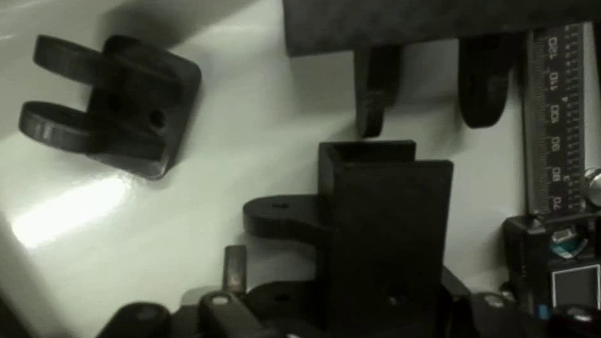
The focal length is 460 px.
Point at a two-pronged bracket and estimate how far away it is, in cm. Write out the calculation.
Location: (138, 102)
Edges: (87, 156), (127, 36)
Span in pixels = sqrt((127 - 87)^2 + (156 - 36)^2) = 126 px
Real span ≈ 3.9 cm
Distance from the camera = focal length * real span / span in pixels = 460 * 3.9 / 126 = 14.2 cm
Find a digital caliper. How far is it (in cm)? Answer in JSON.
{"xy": [555, 175], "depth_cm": 15.0}
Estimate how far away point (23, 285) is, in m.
0.176
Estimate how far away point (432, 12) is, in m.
0.107
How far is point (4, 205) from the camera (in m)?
0.166
